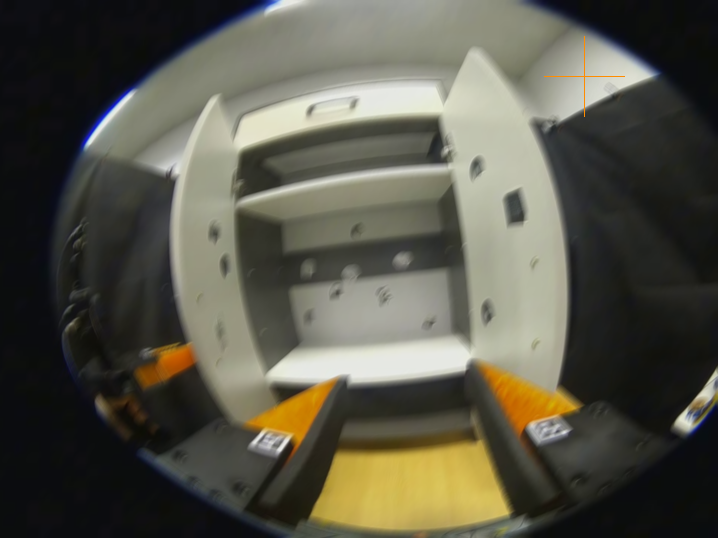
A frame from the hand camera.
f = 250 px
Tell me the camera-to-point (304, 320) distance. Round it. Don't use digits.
forty-six centimetres
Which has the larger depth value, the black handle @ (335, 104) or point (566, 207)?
point (566, 207)
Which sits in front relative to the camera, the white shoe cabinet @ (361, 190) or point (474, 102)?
point (474, 102)
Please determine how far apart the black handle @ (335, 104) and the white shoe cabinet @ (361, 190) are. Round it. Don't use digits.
fifteen centimetres
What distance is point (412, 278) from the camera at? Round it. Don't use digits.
forty-four centimetres
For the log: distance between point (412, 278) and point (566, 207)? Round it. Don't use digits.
forty-five centimetres
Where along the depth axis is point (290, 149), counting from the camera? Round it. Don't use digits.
thirty-one centimetres
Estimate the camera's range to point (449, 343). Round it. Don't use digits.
thirty-six centimetres
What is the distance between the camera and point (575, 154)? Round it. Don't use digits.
thirty-six centimetres
